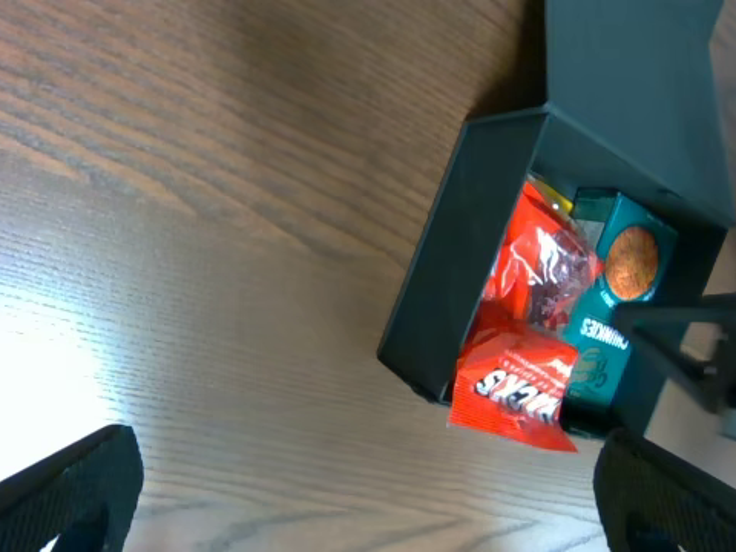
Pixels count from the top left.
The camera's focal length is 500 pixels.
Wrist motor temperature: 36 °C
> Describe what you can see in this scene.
An open dark box sits on a brown wood-grain surface, holding shiny red packets and a teal package with a picture of a cookie on it. Dark gripper fingers show at the bottom corners, and another dark mechanical part reaches in from the right. Bright light reflects off the surface on the left.
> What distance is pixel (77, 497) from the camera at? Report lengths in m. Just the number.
0.076
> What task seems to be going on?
Packing or unpacking a box of snacks
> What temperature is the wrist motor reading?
The wrist motor is reading 36 °C.
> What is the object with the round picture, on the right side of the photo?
A teal cookie package
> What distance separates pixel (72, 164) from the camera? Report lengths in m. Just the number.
0.267
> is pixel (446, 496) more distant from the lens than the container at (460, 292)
yes
